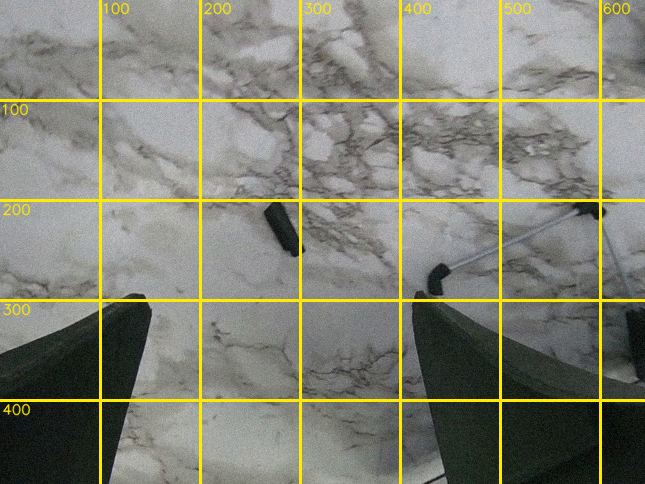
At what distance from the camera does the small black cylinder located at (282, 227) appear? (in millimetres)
302
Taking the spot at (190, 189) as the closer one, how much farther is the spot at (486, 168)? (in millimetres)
50
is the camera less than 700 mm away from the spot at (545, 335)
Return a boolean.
True
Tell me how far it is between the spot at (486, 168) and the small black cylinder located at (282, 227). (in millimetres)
165
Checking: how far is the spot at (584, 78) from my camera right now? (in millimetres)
358
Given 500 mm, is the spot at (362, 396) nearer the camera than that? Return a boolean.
True
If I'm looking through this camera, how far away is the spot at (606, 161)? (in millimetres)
367
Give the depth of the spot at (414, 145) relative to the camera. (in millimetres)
328
